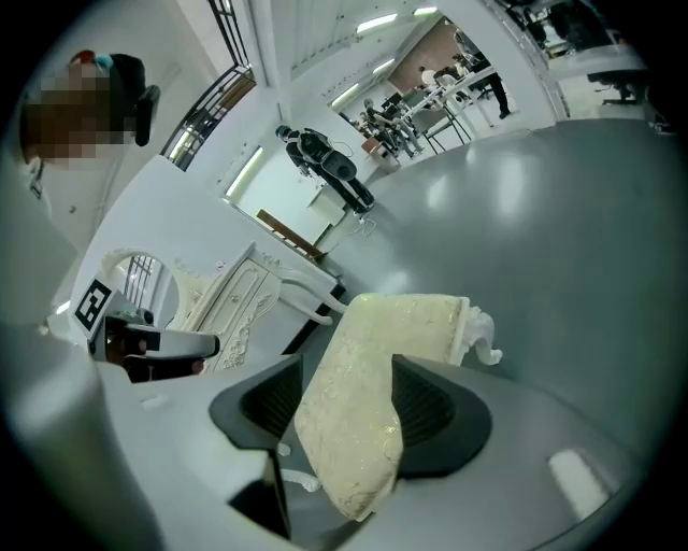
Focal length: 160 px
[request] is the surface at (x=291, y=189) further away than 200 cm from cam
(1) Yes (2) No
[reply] (1)
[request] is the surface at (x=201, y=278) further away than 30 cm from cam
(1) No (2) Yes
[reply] (2)
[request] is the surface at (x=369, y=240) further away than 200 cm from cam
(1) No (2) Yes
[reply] (1)
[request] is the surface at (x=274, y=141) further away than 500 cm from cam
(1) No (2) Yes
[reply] (1)
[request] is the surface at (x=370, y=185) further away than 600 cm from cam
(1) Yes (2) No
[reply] (2)
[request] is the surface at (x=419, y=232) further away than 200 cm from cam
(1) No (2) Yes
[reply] (1)
